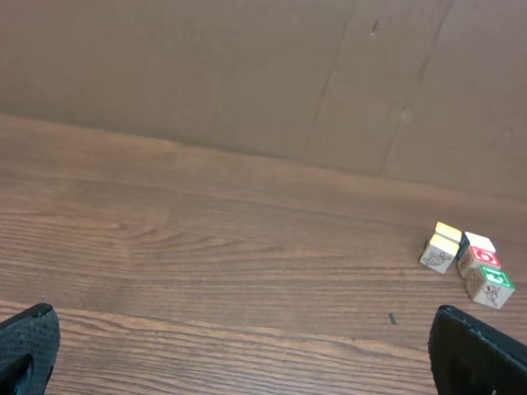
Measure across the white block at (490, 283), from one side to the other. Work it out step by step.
Real size ~ 4.0 cm
Edges: (483, 304), (495, 270)
Size in pixels = sqrt((495 - 483)**2 + (304 - 270)**2) = 36 px
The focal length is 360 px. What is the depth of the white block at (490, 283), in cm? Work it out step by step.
Distance = focal length * real size / size in pixels = 360 * 4.0 / 36 = 40.0 cm
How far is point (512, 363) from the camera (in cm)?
6.6
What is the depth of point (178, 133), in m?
0.62
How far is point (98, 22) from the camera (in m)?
0.54
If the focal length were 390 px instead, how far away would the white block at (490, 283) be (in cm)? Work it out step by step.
Distance = focal length * real size / size in pixels = 390 * 4.0 / 36 = 43.3 cm
